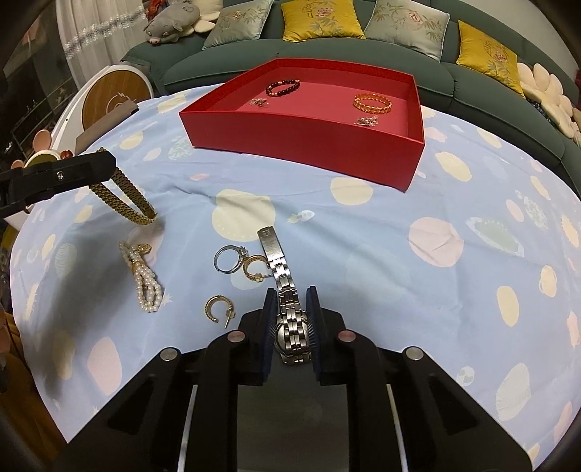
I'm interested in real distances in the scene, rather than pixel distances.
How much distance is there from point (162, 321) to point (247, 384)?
9.1cm

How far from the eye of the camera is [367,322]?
0.377 ft

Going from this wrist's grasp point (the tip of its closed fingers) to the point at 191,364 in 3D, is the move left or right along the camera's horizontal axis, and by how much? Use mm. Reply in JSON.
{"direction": "left", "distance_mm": 37}

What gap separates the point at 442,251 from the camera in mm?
133

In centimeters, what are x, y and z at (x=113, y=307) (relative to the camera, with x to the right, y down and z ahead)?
(-14.0, 5.7, 12.8)

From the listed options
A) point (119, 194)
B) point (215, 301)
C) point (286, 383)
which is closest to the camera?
point (286, 383)

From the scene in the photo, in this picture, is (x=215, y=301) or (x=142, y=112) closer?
(x=215, y=301)

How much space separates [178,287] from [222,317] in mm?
40

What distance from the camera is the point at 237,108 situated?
0.914 feet

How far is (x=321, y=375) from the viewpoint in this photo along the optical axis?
0.215 feet

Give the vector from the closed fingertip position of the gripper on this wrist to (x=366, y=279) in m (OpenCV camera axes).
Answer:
(0.046, -0.010, 0.000)

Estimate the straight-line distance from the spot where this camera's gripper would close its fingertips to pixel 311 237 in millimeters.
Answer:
43

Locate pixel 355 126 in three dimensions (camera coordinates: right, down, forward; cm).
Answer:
(4.6, -7.8, 14.1)

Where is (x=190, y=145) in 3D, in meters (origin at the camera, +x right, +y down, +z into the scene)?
(-0.124, -0.111, 0.242)

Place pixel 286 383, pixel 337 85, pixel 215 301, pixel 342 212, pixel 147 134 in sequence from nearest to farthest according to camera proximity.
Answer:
pixel 286 383
pixel 215 301
pixel 342 212
pixel 147 134
pixel 337 85

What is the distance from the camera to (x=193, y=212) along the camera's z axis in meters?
0.174

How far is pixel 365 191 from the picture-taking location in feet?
0.557

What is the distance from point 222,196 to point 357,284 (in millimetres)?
123

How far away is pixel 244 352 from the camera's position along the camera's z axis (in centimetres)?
7.2

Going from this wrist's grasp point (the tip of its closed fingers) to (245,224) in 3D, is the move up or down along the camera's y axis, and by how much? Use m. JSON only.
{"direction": "up", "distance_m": 0.044}

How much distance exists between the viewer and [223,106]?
253mm

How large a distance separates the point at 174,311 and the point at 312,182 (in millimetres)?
143

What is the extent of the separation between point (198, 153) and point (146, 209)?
0.377 ft

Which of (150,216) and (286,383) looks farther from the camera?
(150,216)

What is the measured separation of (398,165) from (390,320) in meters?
0.111

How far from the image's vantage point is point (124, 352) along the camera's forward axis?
4.27 inches
